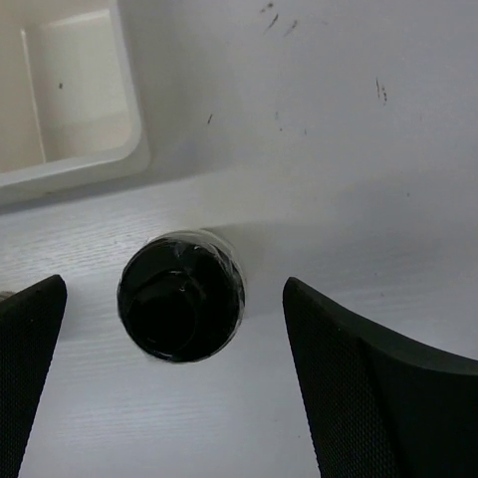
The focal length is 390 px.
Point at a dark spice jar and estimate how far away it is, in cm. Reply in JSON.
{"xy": [180, 291], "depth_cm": 15.3}
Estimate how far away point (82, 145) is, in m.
0.28
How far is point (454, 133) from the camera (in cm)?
25.9
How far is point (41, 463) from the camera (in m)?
0.29
